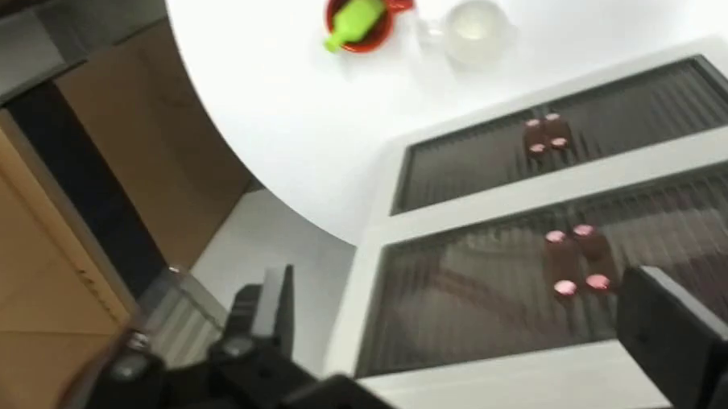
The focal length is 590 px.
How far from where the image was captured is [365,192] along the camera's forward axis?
3.353ft

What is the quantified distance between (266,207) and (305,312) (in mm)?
598

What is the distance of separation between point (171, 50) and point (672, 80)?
1.377m

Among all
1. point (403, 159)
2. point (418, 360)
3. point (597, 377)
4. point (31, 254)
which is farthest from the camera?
point (31, 254)

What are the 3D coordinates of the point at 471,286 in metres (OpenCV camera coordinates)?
(0.101, 0.077, 0.559)

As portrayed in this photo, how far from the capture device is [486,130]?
84.3 centimetres

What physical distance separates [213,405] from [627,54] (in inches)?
33.21

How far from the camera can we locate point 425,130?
3.027 ft

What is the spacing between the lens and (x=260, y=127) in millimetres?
999

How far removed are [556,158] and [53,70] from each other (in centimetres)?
122.4

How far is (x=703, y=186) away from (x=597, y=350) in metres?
0.215

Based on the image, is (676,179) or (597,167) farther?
(597,167)

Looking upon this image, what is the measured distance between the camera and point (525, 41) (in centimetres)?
83.8

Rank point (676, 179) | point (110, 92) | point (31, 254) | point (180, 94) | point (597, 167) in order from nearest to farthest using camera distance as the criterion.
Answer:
1. point (676, 179)
2. point (597, 167)
3. point (31, 254)
4. point (110, 92)
5. point (180, 94)

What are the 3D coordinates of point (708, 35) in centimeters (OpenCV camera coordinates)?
(44.2, -21.7, 78.7)

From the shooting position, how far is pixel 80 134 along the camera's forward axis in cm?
129.0

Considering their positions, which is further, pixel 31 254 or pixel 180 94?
pixel 180 94

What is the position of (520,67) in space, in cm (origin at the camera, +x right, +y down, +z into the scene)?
(22.2, -19.5, 85.8)

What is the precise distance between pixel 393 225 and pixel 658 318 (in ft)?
1.880

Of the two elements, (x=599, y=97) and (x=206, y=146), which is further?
(x=206, y=146)

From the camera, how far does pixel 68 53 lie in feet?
6.061

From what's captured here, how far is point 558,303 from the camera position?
0.488m

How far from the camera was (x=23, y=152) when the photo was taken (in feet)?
3.779
